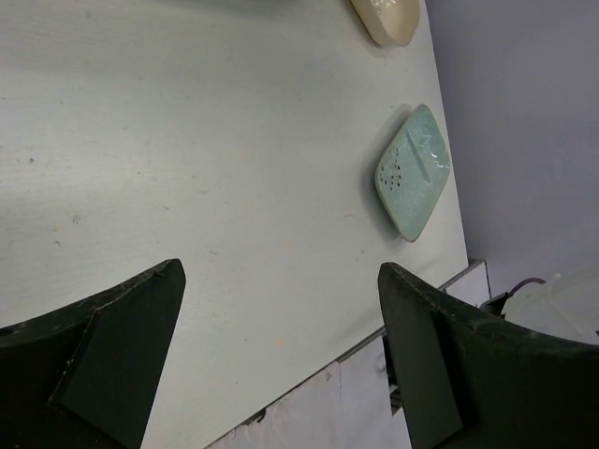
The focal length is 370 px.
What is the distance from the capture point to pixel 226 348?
32.4 cm

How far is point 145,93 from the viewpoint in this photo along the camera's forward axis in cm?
28.9

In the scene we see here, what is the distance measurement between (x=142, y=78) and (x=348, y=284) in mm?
310

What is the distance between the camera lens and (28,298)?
227mm

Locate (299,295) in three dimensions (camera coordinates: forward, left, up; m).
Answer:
(0.390, -0.007, -0.071)

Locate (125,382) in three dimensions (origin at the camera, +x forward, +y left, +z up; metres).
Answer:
(0.100, 0.046, -0.042)

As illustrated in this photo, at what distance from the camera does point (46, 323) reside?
0.270 feet

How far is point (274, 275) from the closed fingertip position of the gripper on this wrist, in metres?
0.222

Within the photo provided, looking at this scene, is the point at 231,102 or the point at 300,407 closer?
the point at 231,102

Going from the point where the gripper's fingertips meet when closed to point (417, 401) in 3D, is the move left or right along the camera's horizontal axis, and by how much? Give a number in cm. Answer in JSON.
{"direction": "right", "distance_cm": 4.0}

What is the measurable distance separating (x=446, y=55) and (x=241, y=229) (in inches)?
24.24

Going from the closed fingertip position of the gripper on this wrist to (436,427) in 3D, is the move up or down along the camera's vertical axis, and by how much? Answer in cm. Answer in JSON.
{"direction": "down", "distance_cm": 3.2}

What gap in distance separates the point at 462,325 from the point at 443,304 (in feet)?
0.051

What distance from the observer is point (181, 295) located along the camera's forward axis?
0.151 metres

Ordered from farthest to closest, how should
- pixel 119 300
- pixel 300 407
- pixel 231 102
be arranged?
pixel 300 407, pixel 231 102, pixel 119 300

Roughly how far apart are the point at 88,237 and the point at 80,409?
20.2 cm

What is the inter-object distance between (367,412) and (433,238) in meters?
0.303

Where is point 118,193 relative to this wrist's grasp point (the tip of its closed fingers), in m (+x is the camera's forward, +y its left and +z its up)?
(0.120, 0.123, 0.042)

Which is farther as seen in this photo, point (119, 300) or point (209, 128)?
point (209, 128)

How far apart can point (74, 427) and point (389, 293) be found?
9.8cm

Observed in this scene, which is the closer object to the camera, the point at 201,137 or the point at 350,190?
the point at 201,137

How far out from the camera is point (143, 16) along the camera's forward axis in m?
0.291

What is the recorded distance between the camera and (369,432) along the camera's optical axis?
0.457 metres

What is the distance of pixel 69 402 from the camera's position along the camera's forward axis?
0.075 meters

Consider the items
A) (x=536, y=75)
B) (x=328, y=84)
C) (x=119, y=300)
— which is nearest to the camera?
(x=119, y=300)

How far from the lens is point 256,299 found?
0.351m

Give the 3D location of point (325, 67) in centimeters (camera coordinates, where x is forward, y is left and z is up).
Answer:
(44.8, -4.0, 19.6)
